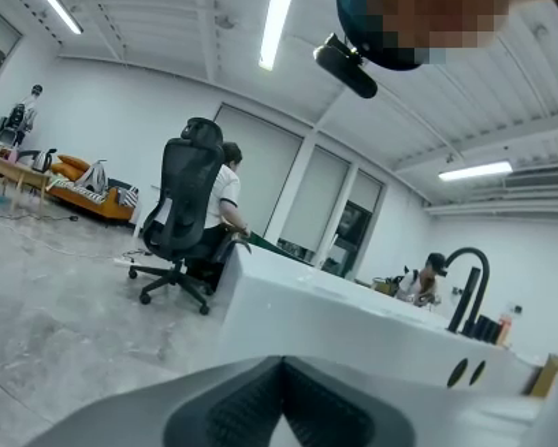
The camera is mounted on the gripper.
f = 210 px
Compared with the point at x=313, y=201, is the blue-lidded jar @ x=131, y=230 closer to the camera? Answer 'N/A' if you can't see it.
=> N/A
Give a pixel on an office chair, and its distance along the optical axis in m. Answer 'N/A' if you can't see it.
=> x=186, y=220, 1.13 meters
